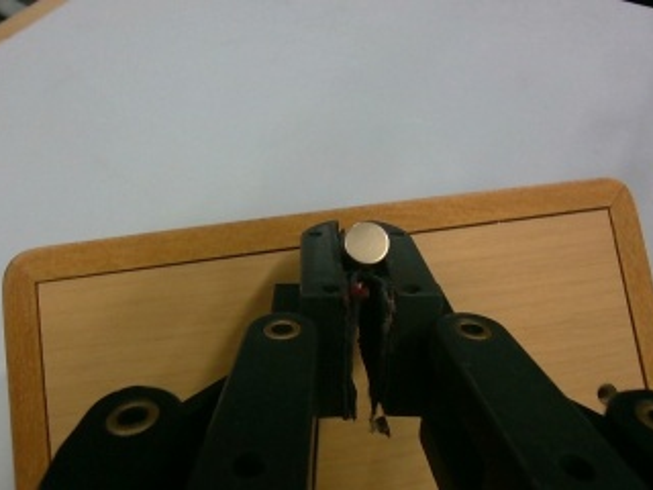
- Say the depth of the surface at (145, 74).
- 25.8 centimetres
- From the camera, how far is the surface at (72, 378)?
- 11.6 centimetres
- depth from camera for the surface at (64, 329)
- 11.8 centimetres
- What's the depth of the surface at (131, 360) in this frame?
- 11.4 centimetres
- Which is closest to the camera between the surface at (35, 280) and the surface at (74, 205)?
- the surface at (35, 280)
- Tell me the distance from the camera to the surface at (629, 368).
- 11.4 centimetres
